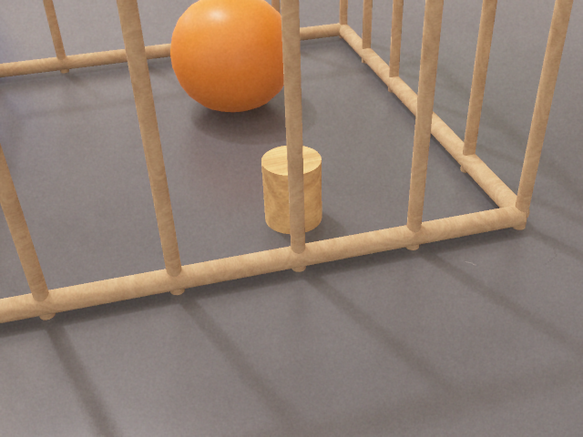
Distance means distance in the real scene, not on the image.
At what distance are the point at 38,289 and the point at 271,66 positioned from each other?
0.602 feet

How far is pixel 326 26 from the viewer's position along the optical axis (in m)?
0.491

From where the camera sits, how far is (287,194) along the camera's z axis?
286 millimetres

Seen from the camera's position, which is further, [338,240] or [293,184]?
[338,240]

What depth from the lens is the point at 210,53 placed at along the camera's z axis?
0.357 metres

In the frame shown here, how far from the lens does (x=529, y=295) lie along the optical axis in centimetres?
26.0

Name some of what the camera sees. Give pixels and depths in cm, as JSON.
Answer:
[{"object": "cylinder", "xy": [280, 188], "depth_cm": 28.5}]

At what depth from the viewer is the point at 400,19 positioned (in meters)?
0.391

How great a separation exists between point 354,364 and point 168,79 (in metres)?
0.278

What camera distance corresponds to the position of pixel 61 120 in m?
0.400

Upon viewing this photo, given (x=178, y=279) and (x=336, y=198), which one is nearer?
(x=178, y=279)

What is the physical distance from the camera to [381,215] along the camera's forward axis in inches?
12.13

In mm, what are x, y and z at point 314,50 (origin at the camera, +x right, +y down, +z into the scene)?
(17, -122, 480)

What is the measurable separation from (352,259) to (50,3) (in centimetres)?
28.7

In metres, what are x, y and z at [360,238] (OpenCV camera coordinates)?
(0.029, 0.009, 0.277)

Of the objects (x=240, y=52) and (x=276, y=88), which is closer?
(x=240, y=52)

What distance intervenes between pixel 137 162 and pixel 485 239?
18.5 centimetres

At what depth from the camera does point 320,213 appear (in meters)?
0.302
